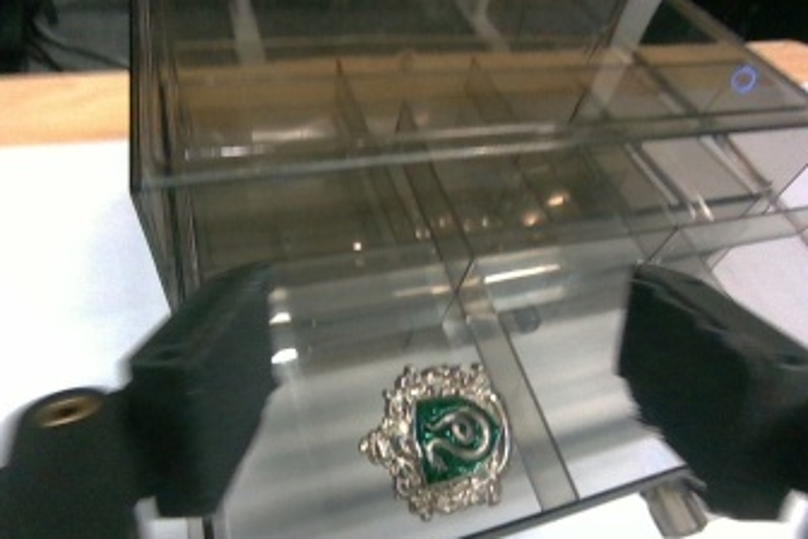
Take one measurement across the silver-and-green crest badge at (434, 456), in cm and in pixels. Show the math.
True size ≈ 3.2 cm
Opposite edges: (431, 368), (436, 510)
Apparent size = sqrt((436 - 431)^2 + (510 - 368)^2) = 142 px
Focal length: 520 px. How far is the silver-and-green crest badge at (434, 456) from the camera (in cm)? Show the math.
Depth = focal length * true size / apparent size = 520 * 3.2 / 142 = 11.7 cm
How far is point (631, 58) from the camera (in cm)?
26.2
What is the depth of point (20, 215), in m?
0.240
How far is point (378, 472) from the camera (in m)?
0.192
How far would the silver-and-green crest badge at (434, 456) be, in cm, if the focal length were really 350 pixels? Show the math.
Depth = focal length * true size / apparent size = 350 * 3.2 / 142 = 7.9 cm
